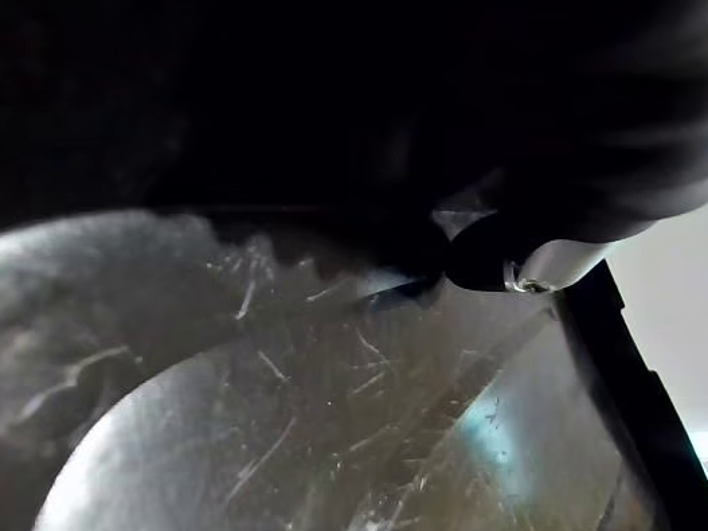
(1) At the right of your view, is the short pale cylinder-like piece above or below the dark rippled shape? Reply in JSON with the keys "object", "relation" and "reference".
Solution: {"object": "short pale cylinder-like piece", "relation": "below", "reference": "dark rippled shape"}
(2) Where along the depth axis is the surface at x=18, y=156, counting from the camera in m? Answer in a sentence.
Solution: I'd estimate 0.077 m.
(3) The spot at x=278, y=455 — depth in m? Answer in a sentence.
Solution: The depth is 0.085 m.
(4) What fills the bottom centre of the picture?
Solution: A shiny, scratched surface
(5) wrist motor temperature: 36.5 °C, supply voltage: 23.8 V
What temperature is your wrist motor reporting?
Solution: 36.5 °C
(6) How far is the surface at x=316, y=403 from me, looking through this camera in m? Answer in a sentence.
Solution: It's 0.090 m away.
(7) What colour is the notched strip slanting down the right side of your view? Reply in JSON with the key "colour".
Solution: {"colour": "black"}
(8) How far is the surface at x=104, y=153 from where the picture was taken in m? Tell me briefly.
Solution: Looks like 0.079 m.
